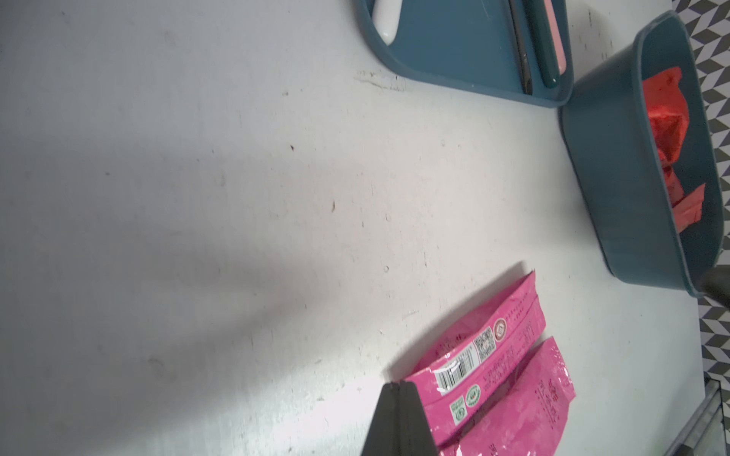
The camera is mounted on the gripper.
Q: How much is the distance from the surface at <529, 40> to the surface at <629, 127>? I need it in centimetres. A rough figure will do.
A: ~12 cm
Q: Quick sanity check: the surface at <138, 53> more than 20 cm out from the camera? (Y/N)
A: N
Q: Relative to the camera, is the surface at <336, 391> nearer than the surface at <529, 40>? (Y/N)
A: Y
